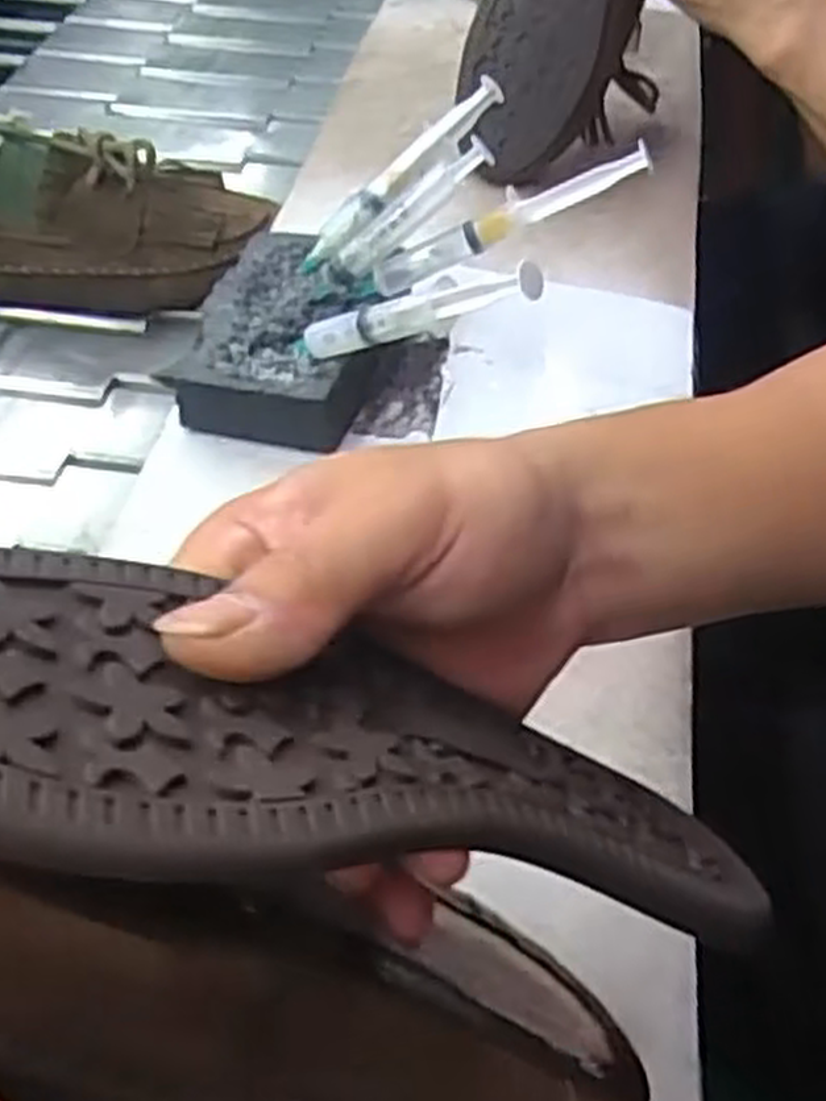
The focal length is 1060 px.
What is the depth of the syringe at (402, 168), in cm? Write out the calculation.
Opposite edges: (304, 271), (502, 90)
Real span ~ 13.9 cm
Apparent span = sqrt((502 - 304)**2 + (271 - 90)**2) = 268 px
Distance from the camera = focal length * real span / apparent span = 1060 * 13.9 / 268 = 55.0 cm
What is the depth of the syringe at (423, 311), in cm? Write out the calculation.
Opposite edges: (305, 354), (539, 267)
Real span ~ 10.7 cm
Apparent span = sqrt((539 - 305)**2 + (354 - 267)**2) = 250 px
Distance from the camera = focal length * real span / apparent span = 1060 * 10.7 / 250 = 45.4 cm
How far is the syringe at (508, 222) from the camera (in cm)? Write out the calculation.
Opposite edges: (370, 286), (649, 154)
Real span ~ 14.5 cm
Apparent span = sqrt((649 - 370)**2 + (286 - 154)**2) = 309 px
Distance from the camera = focal length * real span / apparent span = 1060 * 14.5 / 309 = 49.7 cm
